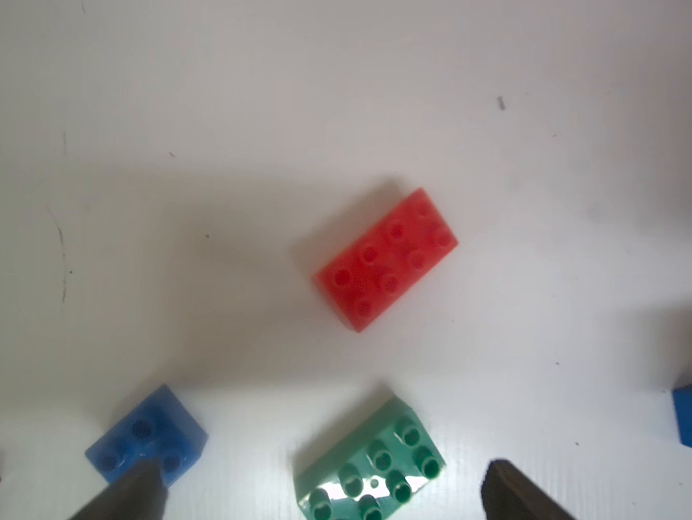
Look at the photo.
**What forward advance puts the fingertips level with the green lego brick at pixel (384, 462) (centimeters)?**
4

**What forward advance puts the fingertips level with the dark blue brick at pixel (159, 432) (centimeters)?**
3

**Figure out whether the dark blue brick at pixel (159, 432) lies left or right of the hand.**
left

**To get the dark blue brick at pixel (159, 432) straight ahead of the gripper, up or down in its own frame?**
down

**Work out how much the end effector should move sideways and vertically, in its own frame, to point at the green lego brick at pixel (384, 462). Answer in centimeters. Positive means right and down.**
(3, 4)

